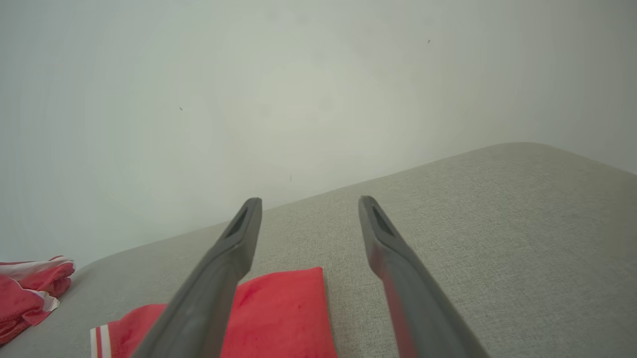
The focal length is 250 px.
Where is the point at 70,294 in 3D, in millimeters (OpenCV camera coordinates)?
(-457, 180, 423)

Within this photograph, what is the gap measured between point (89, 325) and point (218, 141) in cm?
42.6

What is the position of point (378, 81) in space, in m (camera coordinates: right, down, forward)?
(0.127, -0.249, 0.522)

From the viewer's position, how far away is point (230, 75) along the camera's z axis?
0.536 metres

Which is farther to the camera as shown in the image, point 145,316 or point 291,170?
point 291,170

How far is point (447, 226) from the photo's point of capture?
26.9 centimetres

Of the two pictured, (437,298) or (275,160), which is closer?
(437,298)

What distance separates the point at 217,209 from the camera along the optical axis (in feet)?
2.203

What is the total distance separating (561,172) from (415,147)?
29.8 cm

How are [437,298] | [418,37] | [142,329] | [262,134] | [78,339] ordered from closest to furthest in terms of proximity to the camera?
[437,298], [142,329], [78,339], [418,37], [262,134]

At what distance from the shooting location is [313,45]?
1.653 ft

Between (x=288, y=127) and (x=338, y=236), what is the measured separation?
0.349m

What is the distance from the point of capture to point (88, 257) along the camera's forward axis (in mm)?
774

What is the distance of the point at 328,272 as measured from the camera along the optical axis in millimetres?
266

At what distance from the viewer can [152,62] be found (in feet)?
1.754

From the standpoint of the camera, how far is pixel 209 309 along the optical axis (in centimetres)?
6.3

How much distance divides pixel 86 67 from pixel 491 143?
96.7cm

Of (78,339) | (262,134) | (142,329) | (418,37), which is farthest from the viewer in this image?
(262,134)

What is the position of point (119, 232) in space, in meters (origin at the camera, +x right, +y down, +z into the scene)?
(-0.613, 0.109, 0.726)

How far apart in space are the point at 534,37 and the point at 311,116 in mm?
480

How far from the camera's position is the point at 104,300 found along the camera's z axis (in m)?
0.359

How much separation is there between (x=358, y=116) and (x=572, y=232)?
42.7 cm
